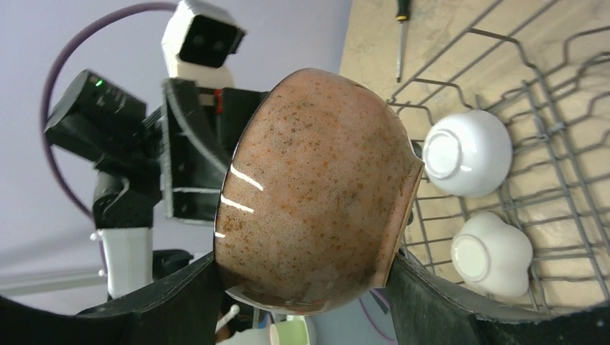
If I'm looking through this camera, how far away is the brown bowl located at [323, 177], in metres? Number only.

0.111

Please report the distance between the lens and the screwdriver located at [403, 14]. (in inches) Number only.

19.6

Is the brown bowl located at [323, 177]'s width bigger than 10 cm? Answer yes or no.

No

